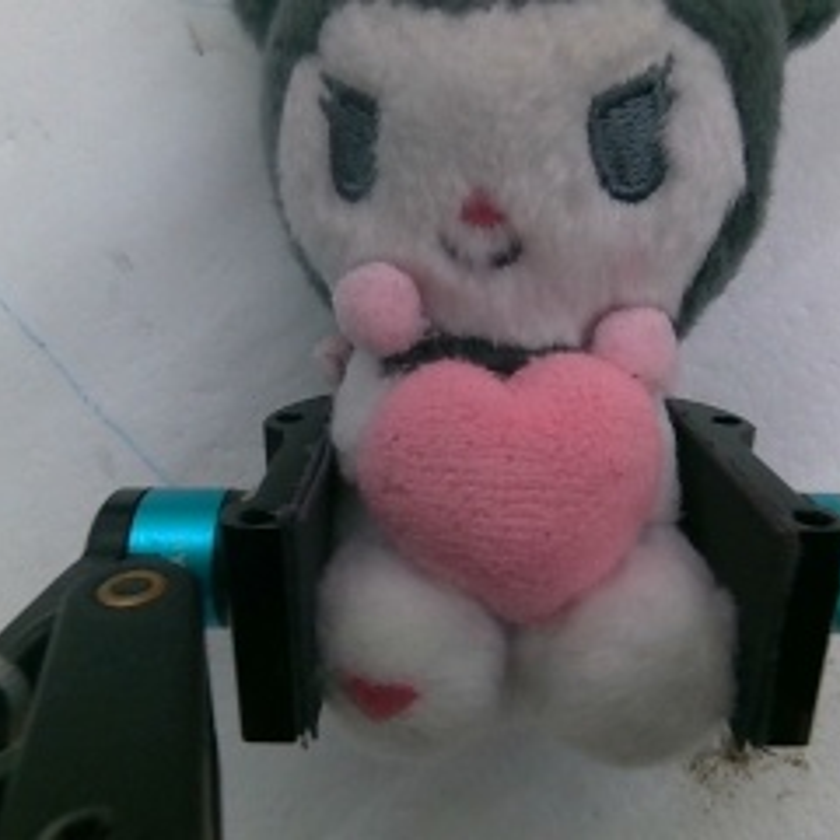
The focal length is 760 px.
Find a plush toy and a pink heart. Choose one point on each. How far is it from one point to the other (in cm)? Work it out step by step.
Plush toy: pixel (523, 141), depth ≈ 7.0 cm
Pink heart: pixel (512, 463), depth ≈ 6.8 cm
Difference across the image ≈ 2.9 cm
Depth difference = 7.0 − 6.8 = 0.2 cm
Distance = √(difference across the image² + depth difference²) = √(2.9² + 0.2²) = 2.9 cm
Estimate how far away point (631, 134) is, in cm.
7.0
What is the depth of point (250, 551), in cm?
6.5
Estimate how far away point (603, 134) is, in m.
0.070
